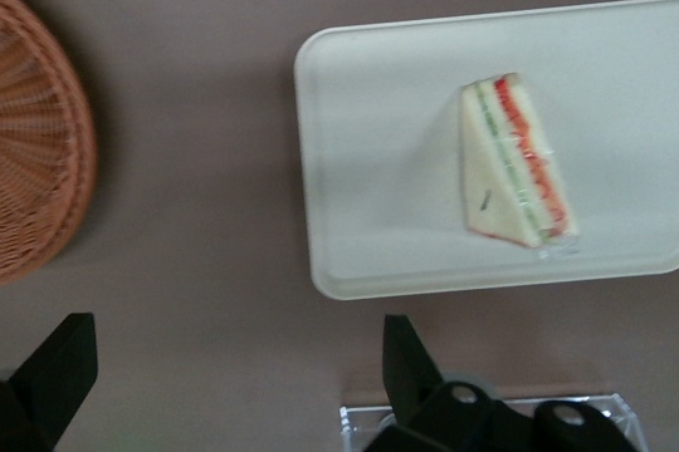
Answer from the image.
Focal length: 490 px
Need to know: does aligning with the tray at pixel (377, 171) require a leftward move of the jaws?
Nope
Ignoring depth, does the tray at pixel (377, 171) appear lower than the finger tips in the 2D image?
Nope
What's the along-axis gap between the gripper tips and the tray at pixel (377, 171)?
29.1 centimetres
